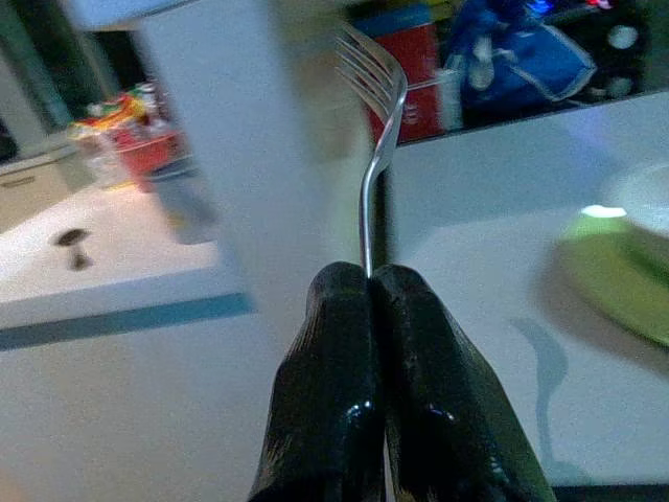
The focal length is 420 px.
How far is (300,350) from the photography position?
0.226 feet

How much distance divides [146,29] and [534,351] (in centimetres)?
34.4

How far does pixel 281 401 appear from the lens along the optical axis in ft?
0.204

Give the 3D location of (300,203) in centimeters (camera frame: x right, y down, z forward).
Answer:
(-2.7, -3.4, 33.6)

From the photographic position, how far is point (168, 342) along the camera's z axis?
0.444 metres

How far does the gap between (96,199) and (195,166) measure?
1.882ft

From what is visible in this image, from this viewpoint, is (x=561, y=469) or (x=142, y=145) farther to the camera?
(x=142, y=145)

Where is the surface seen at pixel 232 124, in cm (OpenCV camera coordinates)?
(-7.4, -8.9, 31.0)

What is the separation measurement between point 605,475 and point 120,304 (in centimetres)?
41.0

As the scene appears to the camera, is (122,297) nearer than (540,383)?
No

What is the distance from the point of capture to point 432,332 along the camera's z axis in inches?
2.68

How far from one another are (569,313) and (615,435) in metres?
0.102

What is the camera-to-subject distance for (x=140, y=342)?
0.450 metres

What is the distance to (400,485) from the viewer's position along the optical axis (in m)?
0.062

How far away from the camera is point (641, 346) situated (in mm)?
277

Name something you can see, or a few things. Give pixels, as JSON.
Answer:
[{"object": "fork", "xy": [388, 130]}]

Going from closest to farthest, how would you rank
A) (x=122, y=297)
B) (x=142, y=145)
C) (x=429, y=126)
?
1. (x=122, y=297)
2. (x=142, y=145)
3. (x=429, y=126)

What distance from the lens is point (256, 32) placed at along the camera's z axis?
27.7 centimetres
